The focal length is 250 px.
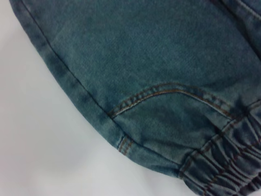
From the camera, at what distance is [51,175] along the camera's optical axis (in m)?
0.260

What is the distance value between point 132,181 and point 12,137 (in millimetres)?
142

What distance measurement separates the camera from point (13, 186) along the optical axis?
0.267 meters

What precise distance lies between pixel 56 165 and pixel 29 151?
0.118 feet

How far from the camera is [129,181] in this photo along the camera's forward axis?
24.7 centimetres

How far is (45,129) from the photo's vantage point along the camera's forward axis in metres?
0.272

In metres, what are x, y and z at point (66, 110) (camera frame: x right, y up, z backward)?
(-0.073, -0.013, -0.273)

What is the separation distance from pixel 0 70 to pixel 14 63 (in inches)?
0.74

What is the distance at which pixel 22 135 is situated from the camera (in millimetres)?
276

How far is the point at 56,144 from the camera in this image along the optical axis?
0.265 m

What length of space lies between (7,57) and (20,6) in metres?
0.068

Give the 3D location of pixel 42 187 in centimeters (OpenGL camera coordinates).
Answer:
(-9.5, -9.2, -26.0)

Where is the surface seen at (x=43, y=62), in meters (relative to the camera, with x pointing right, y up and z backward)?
(-0.106, 0.043, -0.292)

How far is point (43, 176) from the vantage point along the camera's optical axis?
262 mm

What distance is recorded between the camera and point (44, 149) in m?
0.266

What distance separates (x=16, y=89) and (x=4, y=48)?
0.056m

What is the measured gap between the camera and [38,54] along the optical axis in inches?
11.66
